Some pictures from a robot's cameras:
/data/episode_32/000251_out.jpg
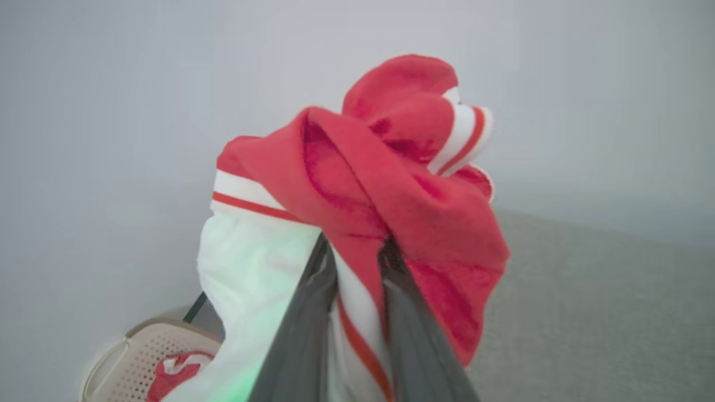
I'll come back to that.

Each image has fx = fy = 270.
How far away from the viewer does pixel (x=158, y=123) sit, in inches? 18.2 in
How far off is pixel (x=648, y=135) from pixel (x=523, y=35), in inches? 7.8 in
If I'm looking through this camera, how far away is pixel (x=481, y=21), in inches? 12.2 in
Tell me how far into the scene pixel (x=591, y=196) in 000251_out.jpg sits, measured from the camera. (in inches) 15.4 in
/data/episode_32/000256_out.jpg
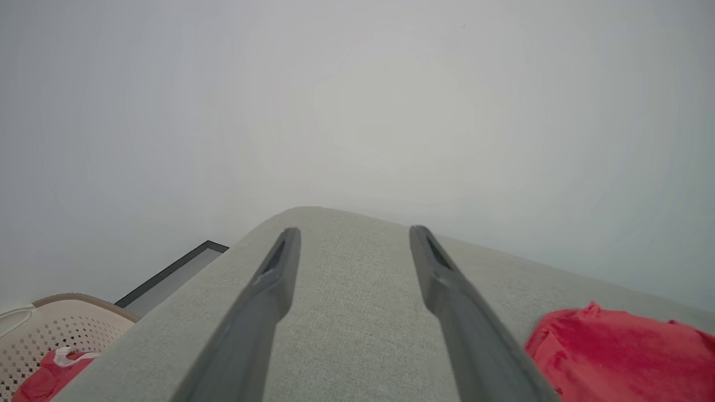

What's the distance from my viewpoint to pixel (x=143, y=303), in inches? 27.5 in
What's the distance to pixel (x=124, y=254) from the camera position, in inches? 25.2 in
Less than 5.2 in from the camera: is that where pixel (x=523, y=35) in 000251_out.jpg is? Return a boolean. false
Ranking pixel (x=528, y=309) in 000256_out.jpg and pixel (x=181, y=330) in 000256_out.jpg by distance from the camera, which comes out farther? pixel (x=528, y=309) in 000256_out.jpg
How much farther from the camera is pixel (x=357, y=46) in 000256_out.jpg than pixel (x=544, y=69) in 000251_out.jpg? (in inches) 8.1 in
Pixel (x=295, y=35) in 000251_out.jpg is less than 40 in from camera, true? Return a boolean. true
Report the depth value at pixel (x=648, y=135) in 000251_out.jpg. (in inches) 12.3 in
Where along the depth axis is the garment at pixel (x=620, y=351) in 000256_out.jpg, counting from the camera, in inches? 9.3 in
